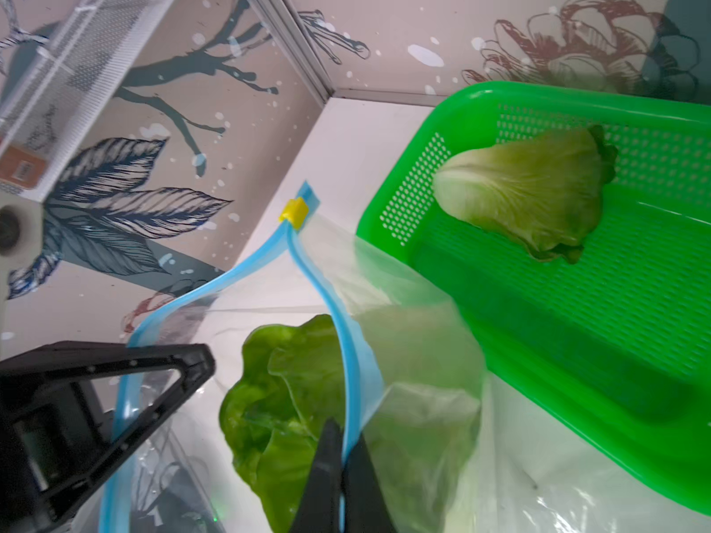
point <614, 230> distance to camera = 13.5 inches
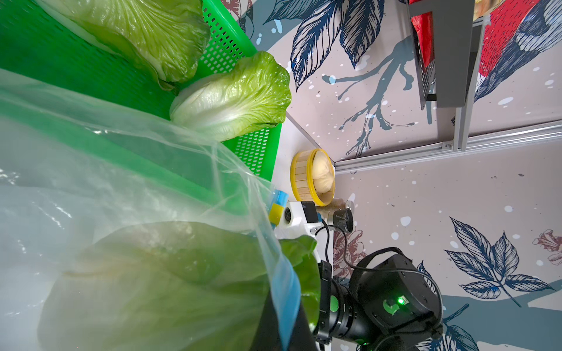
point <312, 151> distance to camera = 22.2 inches
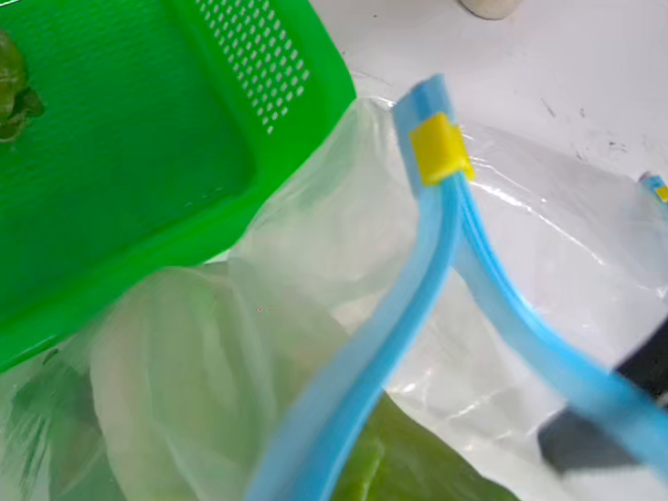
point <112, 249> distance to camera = 15.2 inches
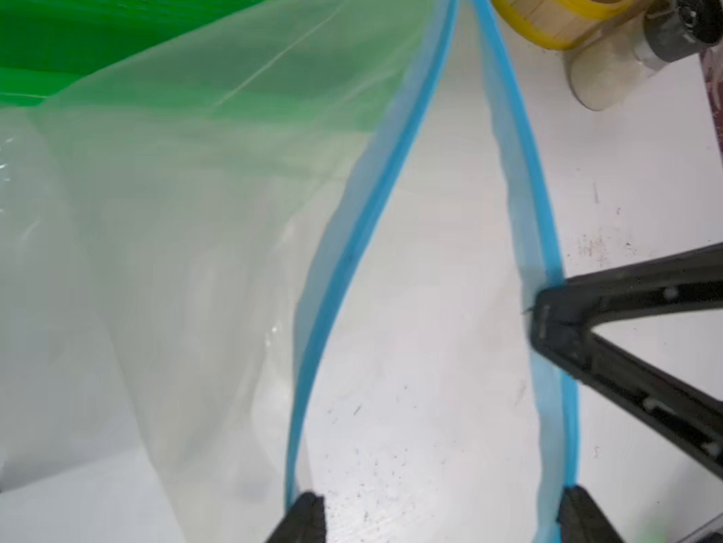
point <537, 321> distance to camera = 4.5 inches
